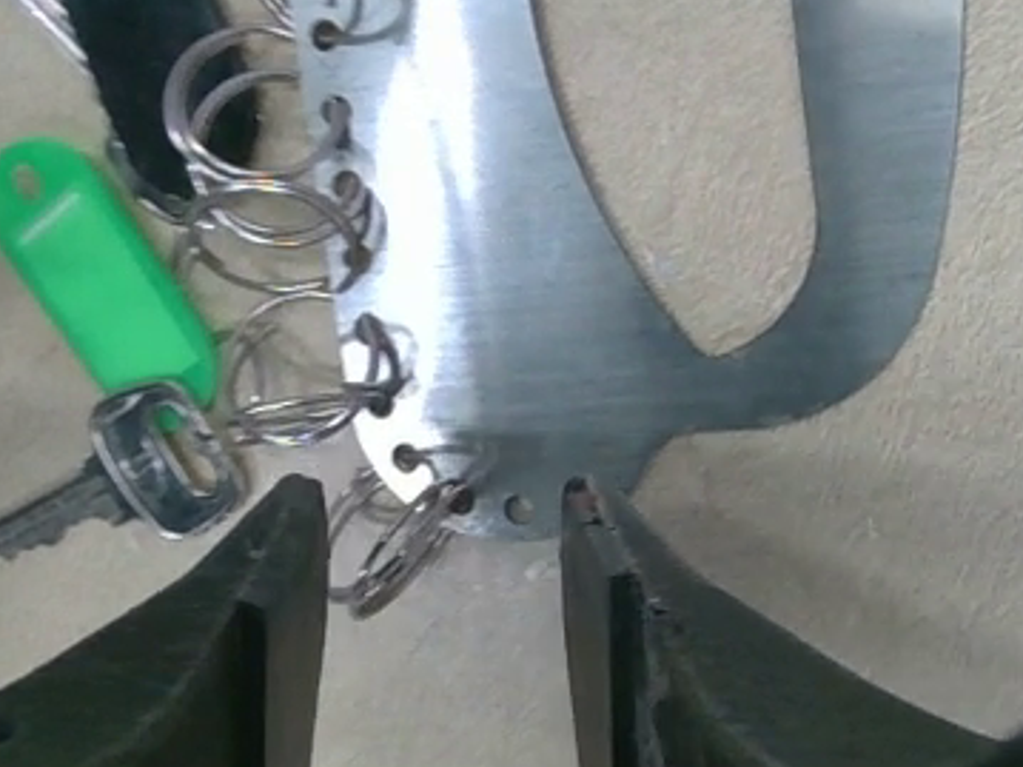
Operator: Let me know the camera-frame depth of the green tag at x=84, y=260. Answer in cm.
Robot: ~18.1 cm
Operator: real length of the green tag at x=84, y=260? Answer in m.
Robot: ~0.043 m
